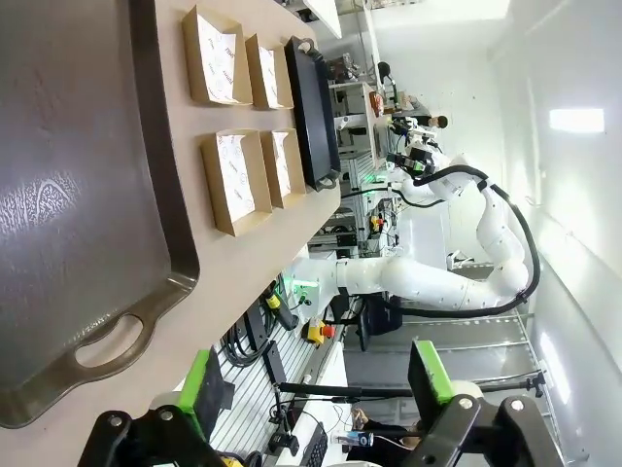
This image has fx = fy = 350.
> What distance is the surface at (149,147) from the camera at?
0.35 m.
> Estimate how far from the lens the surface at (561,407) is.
2.47 m.
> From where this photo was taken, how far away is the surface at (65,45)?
0.23 m.
